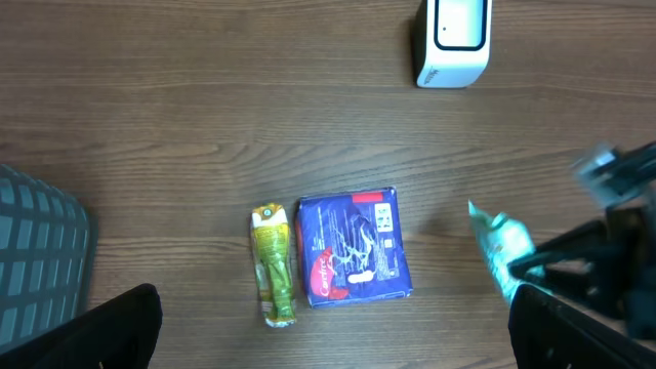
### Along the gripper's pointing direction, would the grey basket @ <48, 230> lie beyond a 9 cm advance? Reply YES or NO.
YES

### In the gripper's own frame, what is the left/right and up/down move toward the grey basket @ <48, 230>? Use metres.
It's 0.267 m left and 0.103 m down in the gripper's frame.

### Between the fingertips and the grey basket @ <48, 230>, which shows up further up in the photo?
In the photo, the grey basket @ <48, 230> appears further up.

